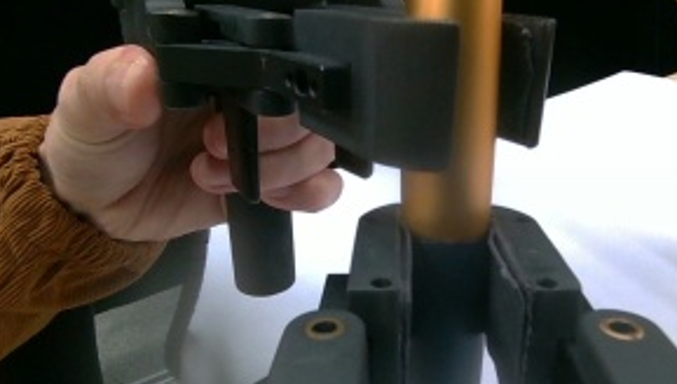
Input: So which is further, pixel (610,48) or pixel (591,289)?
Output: pixel (610,48)
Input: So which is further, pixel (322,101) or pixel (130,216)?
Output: pixel (130,216)
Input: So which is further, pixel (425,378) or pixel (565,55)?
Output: pixel (565,55)
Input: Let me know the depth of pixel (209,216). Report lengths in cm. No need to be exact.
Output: 22 centimetres
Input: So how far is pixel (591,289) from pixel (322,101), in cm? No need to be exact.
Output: 24 centimetres
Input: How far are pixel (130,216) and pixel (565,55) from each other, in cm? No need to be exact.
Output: 90 centimetres
